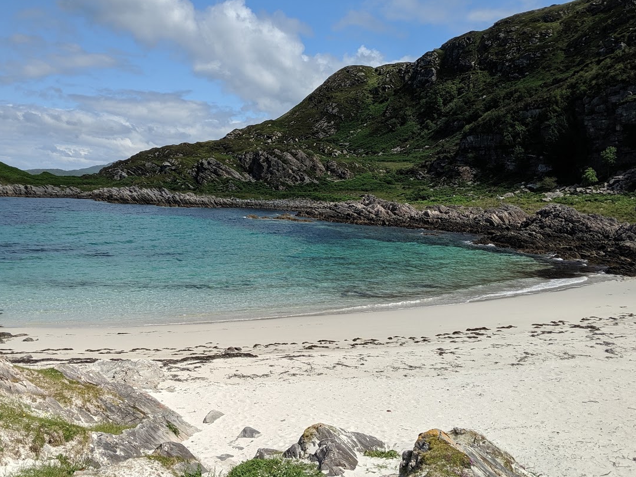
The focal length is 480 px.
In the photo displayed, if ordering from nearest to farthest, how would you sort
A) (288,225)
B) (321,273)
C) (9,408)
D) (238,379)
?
(9,408) < (238,379) < (321,273) < (288,225)

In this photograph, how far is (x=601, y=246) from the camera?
41766 mm

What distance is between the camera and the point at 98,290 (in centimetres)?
2669

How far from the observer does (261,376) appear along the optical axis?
1550 centimetres

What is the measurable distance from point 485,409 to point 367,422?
10.5ft

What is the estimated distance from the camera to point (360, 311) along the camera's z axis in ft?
81.2

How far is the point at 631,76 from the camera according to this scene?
7163 centimetres

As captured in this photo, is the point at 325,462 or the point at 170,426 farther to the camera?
the point at 170,426

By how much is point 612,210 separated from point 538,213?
7258 mm

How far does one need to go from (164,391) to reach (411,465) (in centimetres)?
841

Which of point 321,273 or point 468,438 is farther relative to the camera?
point 321,273

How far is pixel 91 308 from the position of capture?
76.8 feet

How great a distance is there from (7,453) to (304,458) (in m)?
4.86

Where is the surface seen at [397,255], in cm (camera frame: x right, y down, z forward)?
(689, 144, 4253)

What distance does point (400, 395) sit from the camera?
1391 centimetres

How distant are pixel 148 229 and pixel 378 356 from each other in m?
46.7

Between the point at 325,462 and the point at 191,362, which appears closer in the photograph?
the point at 325,462

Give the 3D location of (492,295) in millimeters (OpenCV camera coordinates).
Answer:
(10084, 3234, 28547)

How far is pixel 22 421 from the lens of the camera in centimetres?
838

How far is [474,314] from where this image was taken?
79.2 feet

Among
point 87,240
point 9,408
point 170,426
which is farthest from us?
point 87,240

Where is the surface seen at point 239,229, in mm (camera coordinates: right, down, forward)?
(-10096, -1185, 60847)

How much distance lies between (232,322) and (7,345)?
884 centimetres
